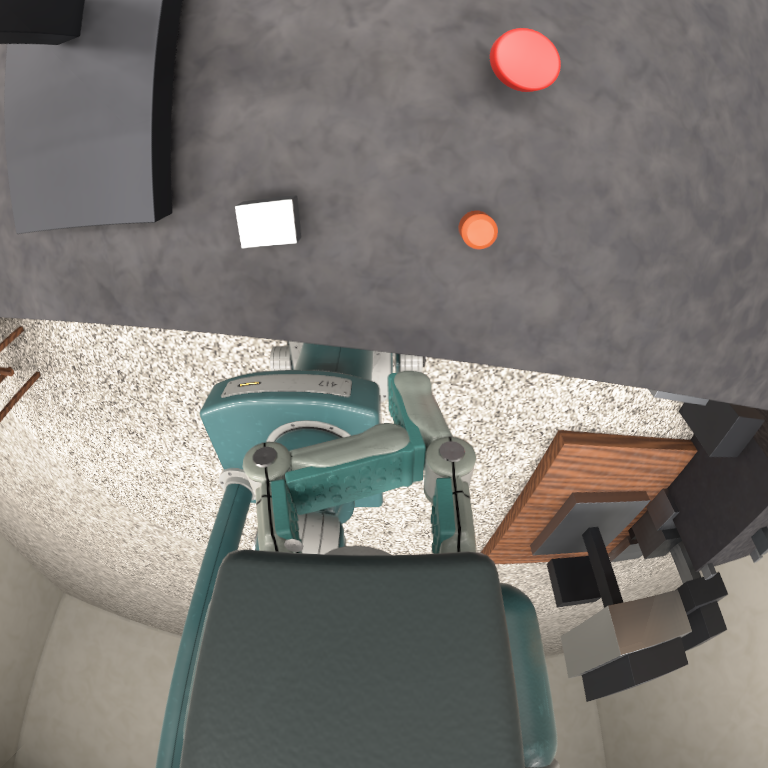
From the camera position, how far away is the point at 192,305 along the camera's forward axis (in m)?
0.428

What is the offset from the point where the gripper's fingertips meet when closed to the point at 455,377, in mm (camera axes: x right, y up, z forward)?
(296, 35, 1426)

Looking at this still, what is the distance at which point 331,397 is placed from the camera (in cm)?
54.7

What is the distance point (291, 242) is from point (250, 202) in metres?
0.061

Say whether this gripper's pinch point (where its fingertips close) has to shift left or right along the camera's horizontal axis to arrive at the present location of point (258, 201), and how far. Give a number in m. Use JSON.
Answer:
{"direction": "left", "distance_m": 0.124}

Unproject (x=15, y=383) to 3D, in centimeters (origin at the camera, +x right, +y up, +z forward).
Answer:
(-231.4, 0.3, 159.5)

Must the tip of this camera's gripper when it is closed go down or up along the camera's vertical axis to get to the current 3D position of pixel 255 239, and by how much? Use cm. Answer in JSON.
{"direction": "up", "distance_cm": 15.7}

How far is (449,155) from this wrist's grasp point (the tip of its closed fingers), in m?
0.319

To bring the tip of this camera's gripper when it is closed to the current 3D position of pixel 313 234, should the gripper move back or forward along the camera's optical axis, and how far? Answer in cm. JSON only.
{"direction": "forward", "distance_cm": 25.9}

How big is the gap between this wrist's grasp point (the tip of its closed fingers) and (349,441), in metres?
0.023

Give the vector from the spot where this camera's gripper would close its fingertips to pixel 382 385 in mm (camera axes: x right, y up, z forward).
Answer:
(-2, 4, 875)

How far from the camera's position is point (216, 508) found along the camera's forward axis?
7.198ft

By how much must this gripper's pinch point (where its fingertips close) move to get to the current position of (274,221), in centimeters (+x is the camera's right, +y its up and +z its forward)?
(-10.7, 17.1, 22.7)

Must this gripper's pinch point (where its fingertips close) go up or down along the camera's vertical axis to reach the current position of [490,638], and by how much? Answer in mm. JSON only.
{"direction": "down", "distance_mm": 16}

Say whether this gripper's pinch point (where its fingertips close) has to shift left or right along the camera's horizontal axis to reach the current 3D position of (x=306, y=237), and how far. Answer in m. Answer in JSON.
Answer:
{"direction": "left", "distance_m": 0.081}

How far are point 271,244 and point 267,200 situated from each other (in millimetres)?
46

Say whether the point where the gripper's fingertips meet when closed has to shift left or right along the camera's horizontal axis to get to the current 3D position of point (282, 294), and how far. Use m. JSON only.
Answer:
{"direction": "left", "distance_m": 0.115}

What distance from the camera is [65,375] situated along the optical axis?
155.5cm

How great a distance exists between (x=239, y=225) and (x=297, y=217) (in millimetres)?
61

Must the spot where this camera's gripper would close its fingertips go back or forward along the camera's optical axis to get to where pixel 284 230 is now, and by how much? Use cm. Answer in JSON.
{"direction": "forward", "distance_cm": 23.3}
